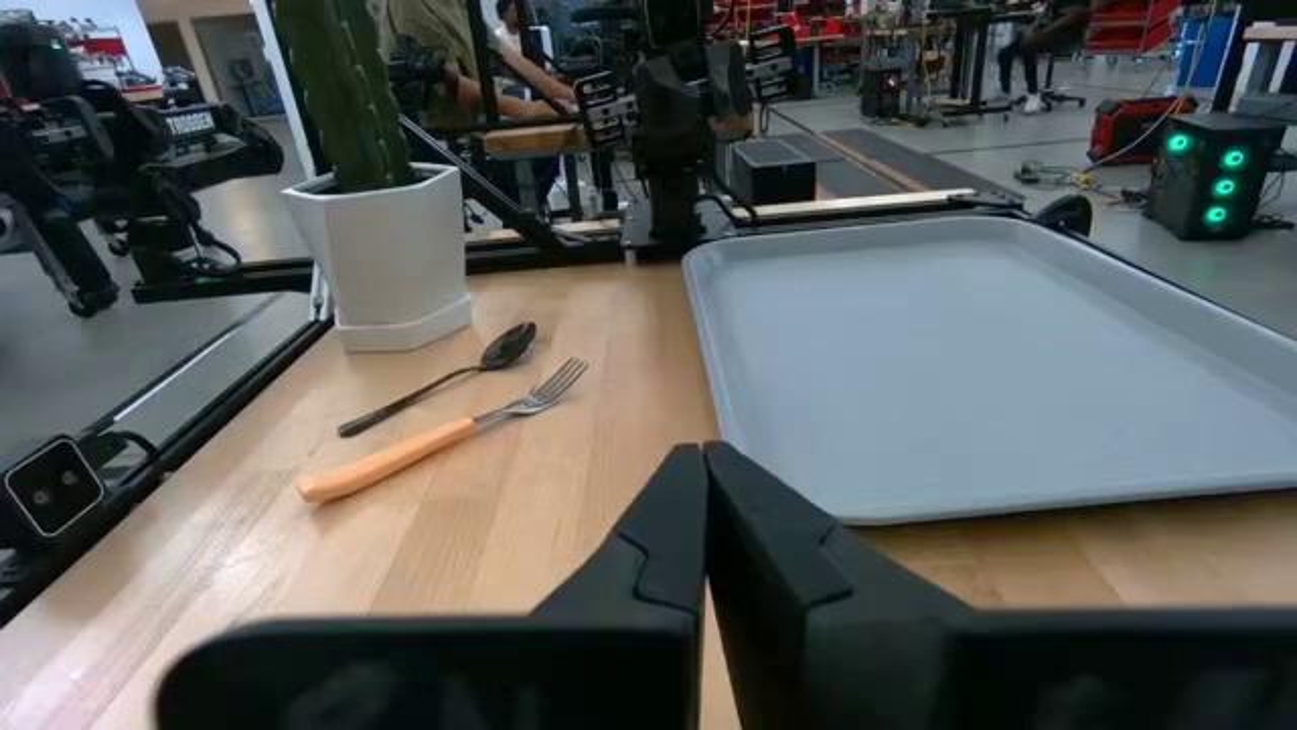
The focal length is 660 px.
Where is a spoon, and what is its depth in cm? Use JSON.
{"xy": [507, 347], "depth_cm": 52.7}
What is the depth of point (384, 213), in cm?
52.1
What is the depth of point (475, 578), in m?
0.307
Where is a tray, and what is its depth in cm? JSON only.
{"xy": [961, 372], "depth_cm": 43.9}
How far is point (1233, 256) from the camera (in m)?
2.755
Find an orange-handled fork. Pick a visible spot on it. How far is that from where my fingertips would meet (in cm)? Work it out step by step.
Where the fingertips would meet: pixel (710, 479), depth ≈ 10.9 cm
Orange-handled fork: pixel (327, 485), depth ≈ 37.1 cm
Ahead = object depth − fingertip depth = 37.1 − 10.9 = 26.2 cm
Right of the fingertips ≈ -19.2 cm
Down from the fingertips ≈ 4.8 cm
Distance = √(ahead² + right² + down²) = √(26.2² + (-19.2)² + 4.8²) = 32.8 cm
